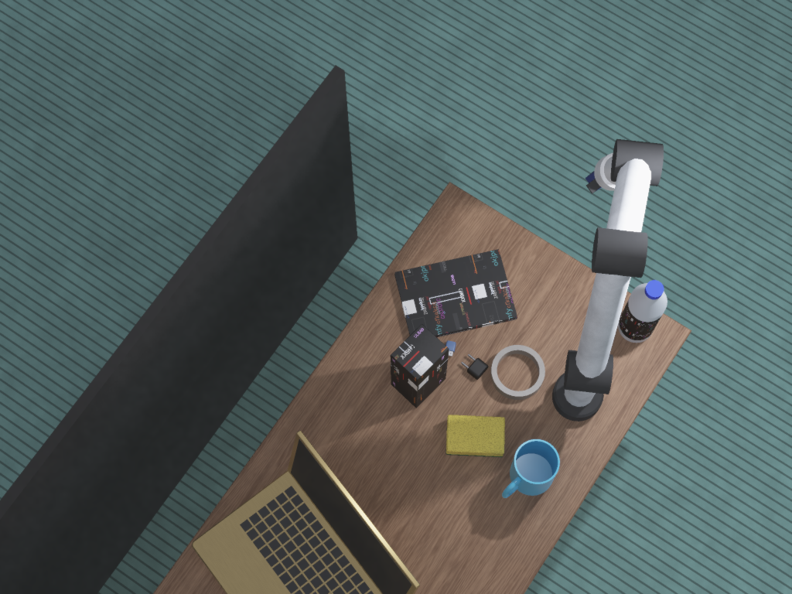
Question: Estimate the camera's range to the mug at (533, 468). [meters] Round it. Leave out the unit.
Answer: 2.5

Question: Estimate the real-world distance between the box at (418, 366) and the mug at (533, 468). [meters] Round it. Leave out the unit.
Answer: 0.3

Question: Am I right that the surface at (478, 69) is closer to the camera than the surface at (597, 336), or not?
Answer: No

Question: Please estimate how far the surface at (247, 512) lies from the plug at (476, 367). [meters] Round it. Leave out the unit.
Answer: 0.5

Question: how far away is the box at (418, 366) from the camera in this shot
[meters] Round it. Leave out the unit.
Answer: 2.4

